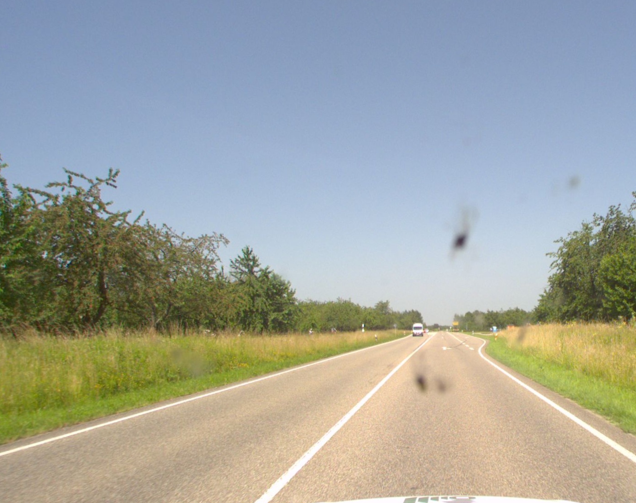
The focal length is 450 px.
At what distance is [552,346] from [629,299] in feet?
49.5

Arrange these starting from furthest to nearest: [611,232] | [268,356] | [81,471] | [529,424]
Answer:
[611,232] → [268,356] → [529,424] → [81,471]

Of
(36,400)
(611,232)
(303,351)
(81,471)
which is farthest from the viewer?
(611,232)

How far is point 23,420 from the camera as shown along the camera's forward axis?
8.09 metres

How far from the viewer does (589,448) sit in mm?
4635

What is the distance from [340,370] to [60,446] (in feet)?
35.6

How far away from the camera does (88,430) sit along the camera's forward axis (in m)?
7.81

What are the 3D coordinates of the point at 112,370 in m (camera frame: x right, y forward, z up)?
(-5.24, 13.33, -3.23)

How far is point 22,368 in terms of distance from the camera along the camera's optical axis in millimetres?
12181

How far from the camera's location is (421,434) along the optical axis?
5933 mm

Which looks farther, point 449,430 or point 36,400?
point 36,400

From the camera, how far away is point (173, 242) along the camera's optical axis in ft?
124

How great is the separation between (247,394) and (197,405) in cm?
154

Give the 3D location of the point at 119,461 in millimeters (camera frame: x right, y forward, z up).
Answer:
(-2304, 5803, -2516)

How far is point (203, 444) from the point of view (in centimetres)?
639

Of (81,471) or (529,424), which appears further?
(529,424)

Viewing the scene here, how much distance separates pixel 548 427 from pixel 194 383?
1019 cm

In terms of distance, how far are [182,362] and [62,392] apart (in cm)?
500

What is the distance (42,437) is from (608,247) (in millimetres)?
39053

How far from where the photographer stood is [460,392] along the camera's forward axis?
972 cm

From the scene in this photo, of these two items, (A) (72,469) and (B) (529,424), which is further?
(B) (529,424)

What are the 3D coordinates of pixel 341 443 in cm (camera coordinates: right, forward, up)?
(31, 591, -257)

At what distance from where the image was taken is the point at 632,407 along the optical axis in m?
6.03
